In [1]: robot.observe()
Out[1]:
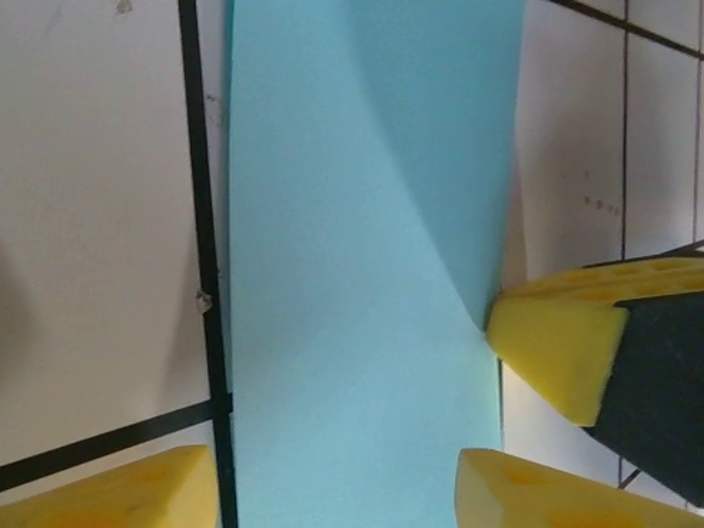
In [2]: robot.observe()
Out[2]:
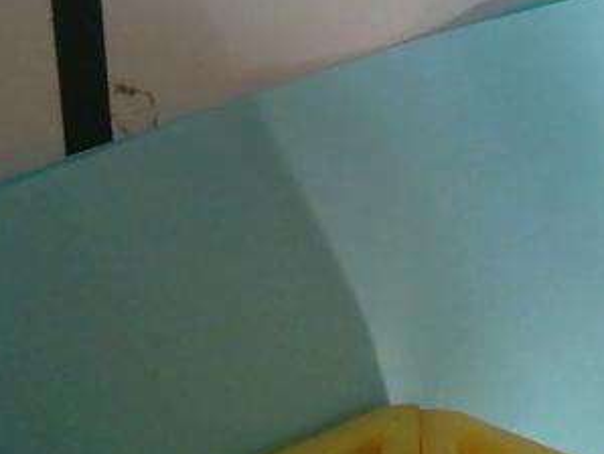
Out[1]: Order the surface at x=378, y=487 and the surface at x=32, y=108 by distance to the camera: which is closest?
The surface at x=32, y=108, by the look of it.
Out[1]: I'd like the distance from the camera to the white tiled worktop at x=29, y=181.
It's roughly 3.2 in from the lens.
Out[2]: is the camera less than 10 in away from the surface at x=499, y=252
Yes.
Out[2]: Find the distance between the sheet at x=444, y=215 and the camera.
I'd estimate 3.7 in.
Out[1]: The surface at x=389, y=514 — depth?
About 5.8 in from the camera.
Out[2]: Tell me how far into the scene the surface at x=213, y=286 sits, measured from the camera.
I'd say 3.0 in.
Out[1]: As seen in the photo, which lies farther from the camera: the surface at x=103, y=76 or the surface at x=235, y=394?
The more distant is the surface at x=235, y=394.
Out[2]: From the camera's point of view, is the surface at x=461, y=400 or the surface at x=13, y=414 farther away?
My answer is the surface at x=461, y=400.
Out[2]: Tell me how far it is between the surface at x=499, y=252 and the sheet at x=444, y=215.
Close to 0.5 in.
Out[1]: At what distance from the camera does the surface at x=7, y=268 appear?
Around 3.2 in.
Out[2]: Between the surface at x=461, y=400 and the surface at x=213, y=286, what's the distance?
About 1.6 in, straight-line.
